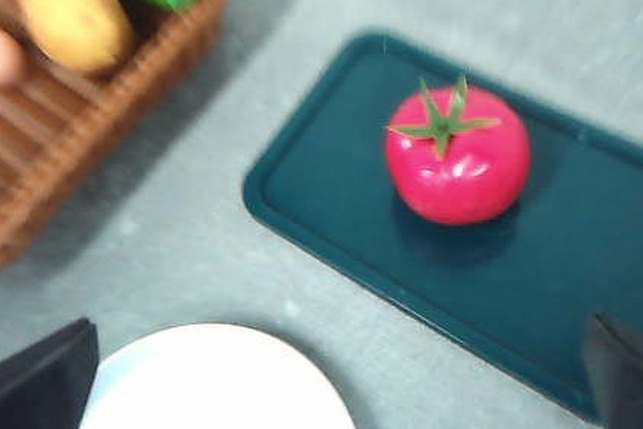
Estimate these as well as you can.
In a horizontally flipped copy of this image, which side of the yellow potato would the tomato at (x=455, y=155) be on, left or right?
Answer: left
Taking max over x of the image's centre point and the dark tray at (x=572, y=269), which would be picked, the object or the centre?
Answer: the object
With x increasing to the right across the image, is the x-coordinate of the tomato at (x=455, y=155) greater than that of the yellow potato?
Answer: yes
